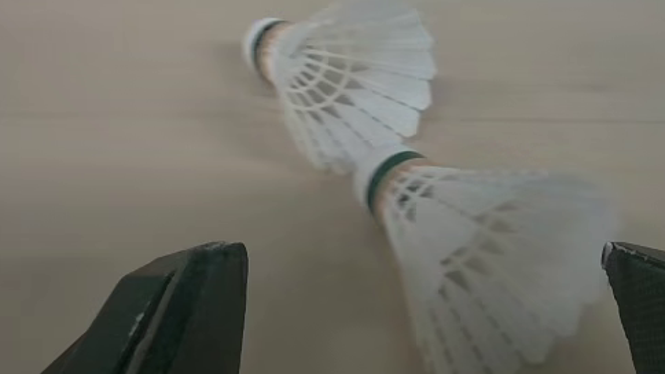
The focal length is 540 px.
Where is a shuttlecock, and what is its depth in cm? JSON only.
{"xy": [349, 69], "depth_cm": 18.9}
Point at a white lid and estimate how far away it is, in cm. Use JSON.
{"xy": [379, 154], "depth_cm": 15.5}
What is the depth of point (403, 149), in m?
0.156
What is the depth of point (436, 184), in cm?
13.5
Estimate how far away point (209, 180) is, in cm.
17.5
